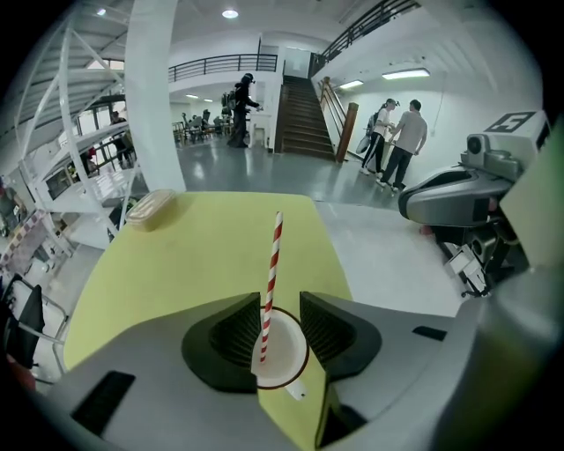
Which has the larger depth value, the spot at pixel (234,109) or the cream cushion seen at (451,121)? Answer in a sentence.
I can't spot any cream cushion.
